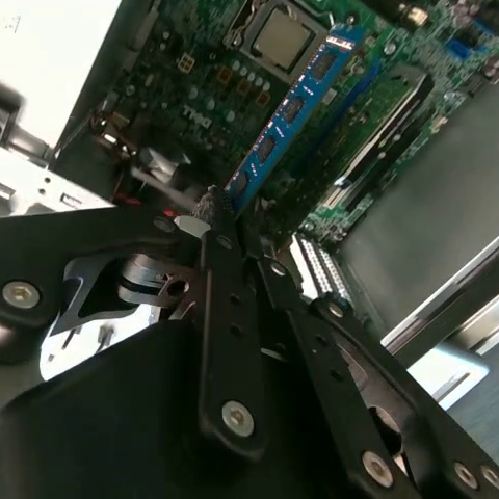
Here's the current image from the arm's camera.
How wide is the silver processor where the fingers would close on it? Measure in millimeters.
~35 mm
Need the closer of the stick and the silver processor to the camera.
The stick
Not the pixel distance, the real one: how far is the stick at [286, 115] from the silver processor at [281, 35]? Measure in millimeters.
~191 mm
